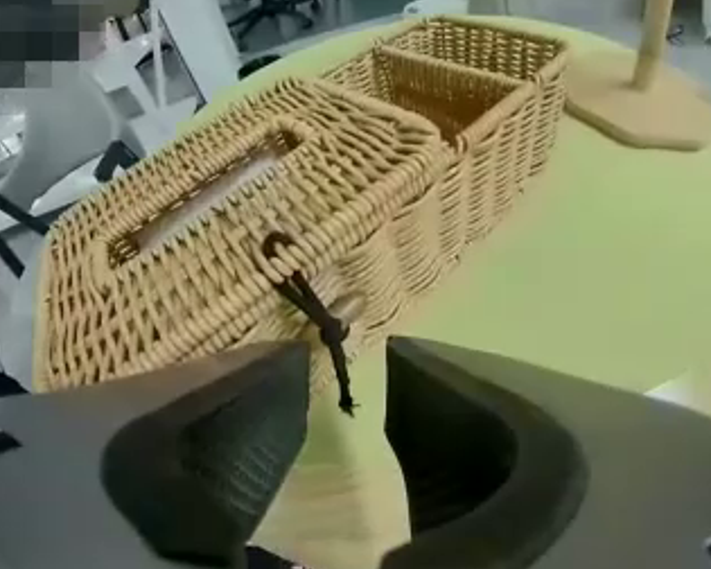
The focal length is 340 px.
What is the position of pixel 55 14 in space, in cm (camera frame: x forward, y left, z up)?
(9.8, 15.5, 11.9)

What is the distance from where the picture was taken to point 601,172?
0.215 m

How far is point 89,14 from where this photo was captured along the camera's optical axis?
0.107 m

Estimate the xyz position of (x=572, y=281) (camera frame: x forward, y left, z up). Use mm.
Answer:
(194, -132, -5)

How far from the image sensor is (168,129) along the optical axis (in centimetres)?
120.0

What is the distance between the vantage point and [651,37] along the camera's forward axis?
174 millimetres

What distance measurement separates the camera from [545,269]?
0.201m

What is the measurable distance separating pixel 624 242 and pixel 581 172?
6.4 centimetres

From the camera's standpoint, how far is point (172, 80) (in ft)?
5.028

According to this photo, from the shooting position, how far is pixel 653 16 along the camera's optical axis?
15.9 centimetres

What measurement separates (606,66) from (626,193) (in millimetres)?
165

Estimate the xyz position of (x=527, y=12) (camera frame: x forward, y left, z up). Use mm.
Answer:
(1438, -1061, 1520)

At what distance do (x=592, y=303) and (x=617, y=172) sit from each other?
0.111 metres

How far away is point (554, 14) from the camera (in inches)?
57.39

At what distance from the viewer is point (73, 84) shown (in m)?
0.610

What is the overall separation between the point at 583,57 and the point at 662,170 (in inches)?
6.46

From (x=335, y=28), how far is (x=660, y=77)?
1786 millimetres
